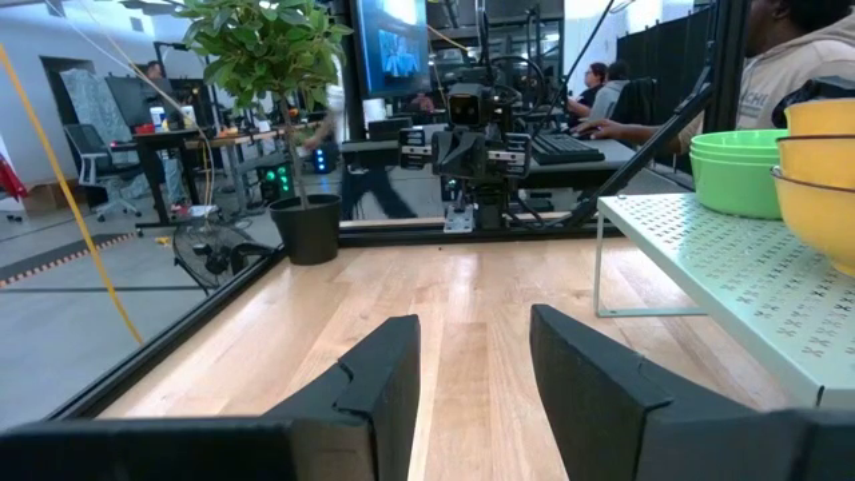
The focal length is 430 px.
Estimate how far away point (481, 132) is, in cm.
56.7
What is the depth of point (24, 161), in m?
4.536
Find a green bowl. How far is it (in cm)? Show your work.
Location: (735, 186)
Endpoints: (731, 215), (739, 163)
Apparent span = √((739 − 731)² + (215 − 163)²) = 53 px
Actual span ≈ 4.4 cm
Distance from the camera = focal length × actual span / apparent span = 430 × 4.4 / 53 = 35.7 cm
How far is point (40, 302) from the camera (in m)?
2.971
